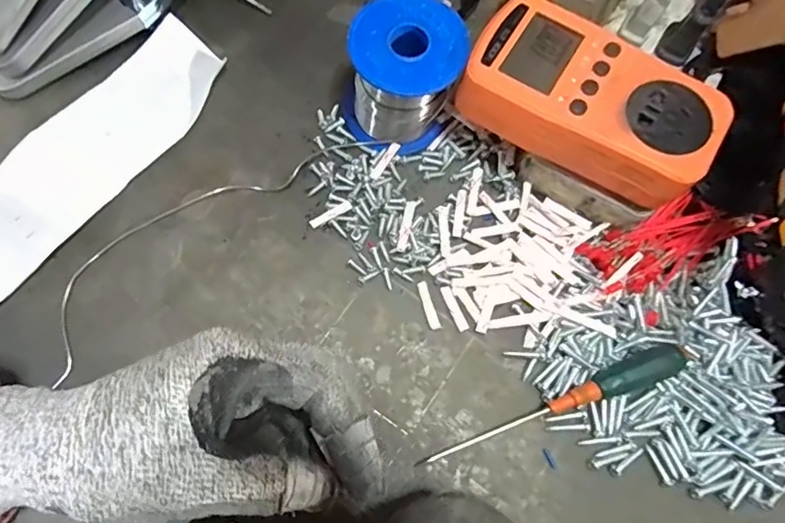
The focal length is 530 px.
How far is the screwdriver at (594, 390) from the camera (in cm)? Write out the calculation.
Opposite edges: (425, 464), (668, 344)
Actual size across the line of sight ≈ 14.2 cm
Size in pixels = √((668 − 425)² + (464 − 344)²) = 271 px
Distance from the camera = focal length × actual size ÷ size in pixels = 530 × 14.2 ÷ 271 = 27.8 cm
